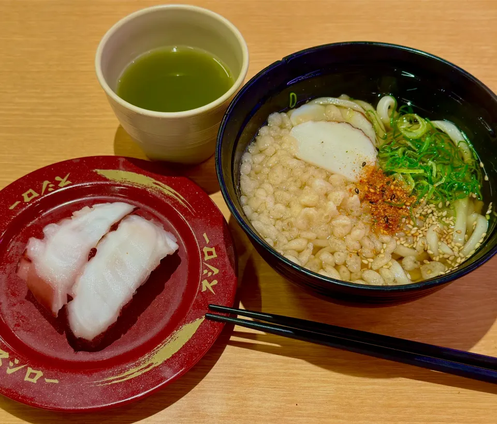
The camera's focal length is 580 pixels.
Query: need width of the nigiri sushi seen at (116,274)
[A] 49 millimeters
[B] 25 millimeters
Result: [B]
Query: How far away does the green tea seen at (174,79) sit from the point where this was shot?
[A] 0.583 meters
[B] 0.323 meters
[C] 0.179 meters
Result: [B]
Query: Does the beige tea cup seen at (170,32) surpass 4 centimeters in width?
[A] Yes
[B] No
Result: [A]
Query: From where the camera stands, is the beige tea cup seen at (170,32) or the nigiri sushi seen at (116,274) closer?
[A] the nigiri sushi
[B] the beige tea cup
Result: [A]
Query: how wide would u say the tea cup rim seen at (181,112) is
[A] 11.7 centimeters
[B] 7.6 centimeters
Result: [B]
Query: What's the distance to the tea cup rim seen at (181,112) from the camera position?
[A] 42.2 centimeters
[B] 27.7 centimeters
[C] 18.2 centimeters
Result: [B]
